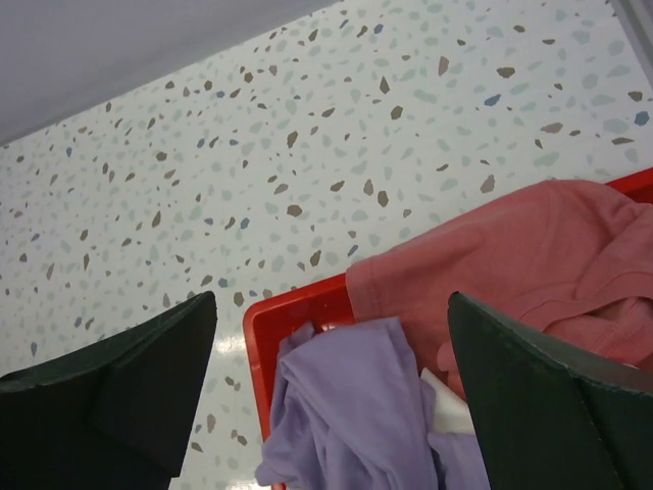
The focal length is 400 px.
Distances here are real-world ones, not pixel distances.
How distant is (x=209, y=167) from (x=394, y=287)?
341mm

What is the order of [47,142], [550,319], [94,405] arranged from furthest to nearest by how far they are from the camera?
[47,142]
[550,319]
[94,405]

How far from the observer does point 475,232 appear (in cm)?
34.2

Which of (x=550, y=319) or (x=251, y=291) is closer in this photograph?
(x=550, y=319)

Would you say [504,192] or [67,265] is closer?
[504,192]

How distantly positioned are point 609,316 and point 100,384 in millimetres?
287

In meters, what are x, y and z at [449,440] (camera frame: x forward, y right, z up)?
(0.274, 0.079, -0.130)

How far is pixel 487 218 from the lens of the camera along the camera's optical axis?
1.131 ft

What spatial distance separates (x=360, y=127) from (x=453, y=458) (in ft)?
1.25

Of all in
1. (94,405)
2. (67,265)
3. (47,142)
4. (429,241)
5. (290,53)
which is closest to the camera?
(94,405)

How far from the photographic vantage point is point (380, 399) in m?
0.30

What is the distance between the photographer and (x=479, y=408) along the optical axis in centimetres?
11.7

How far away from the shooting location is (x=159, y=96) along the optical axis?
64.1 centimetres

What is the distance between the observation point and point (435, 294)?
0.37 m

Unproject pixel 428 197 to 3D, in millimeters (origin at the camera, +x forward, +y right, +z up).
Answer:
(452, 105, 61)

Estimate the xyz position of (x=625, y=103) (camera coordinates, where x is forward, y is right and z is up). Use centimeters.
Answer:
(40.8, 30.0, 15.2)

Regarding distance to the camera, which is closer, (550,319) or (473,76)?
(550,319)

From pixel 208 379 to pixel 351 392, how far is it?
0.24 m

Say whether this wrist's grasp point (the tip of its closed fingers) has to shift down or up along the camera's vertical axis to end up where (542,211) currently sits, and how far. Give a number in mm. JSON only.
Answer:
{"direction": "up", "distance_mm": 50}

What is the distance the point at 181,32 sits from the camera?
617 mm

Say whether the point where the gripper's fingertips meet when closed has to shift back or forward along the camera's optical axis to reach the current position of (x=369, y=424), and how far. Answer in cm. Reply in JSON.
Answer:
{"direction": "forward", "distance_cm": 14.6}

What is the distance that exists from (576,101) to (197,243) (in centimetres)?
48.3

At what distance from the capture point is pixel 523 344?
0.09 m

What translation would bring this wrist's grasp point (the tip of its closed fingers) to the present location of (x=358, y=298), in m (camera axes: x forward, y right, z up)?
(0.230, 0.024, -0.027)

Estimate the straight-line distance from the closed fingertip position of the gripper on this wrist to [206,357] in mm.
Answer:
48

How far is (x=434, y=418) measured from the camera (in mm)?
317

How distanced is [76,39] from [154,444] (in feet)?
2.35
